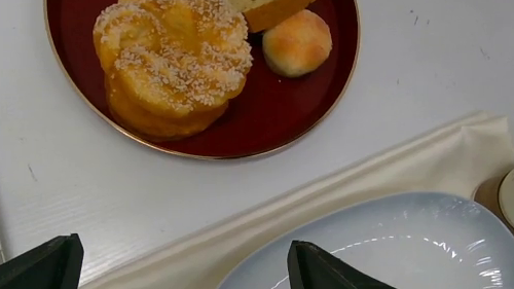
Using the round dark-red plate seen at (x=277, y=108) as the origin, is the bread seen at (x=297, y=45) up or down along the image's vertical axis? Format: JSON
Answer:
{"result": "up"}
Does the gripper lie to the right of the bread in the frame? Format: JSON
Answer:
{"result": false}
Which sideways move, left or right, gets the gripper away from the round dark-red plate seen at (x=277, y=108)? Format: JSON
Answer:
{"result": "left"}
